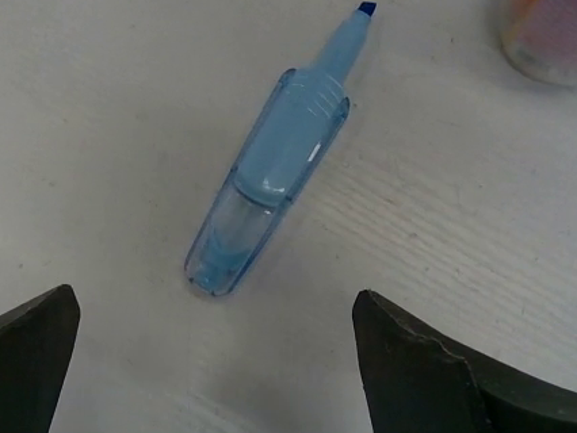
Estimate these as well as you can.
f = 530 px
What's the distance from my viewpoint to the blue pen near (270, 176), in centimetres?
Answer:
18.1 cm.
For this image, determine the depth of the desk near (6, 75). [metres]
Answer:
0.201 m.
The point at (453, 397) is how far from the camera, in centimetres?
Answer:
8.5 cm.
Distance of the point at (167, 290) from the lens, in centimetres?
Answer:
19.4 cm.
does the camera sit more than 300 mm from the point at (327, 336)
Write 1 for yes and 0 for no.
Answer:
0
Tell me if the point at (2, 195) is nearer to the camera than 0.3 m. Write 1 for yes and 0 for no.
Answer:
1
